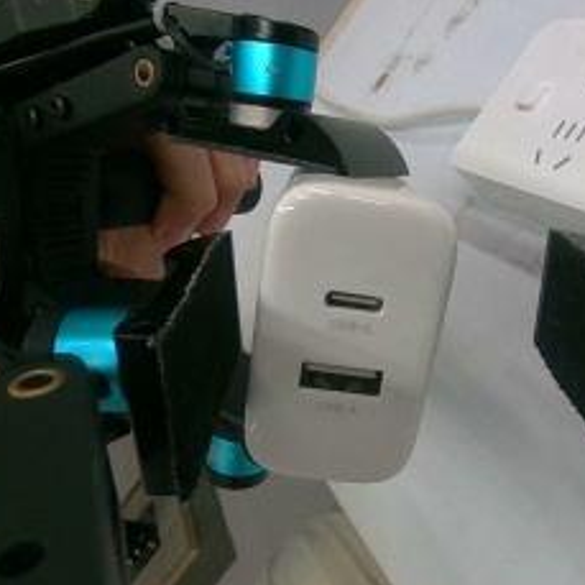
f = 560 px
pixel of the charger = 353,328
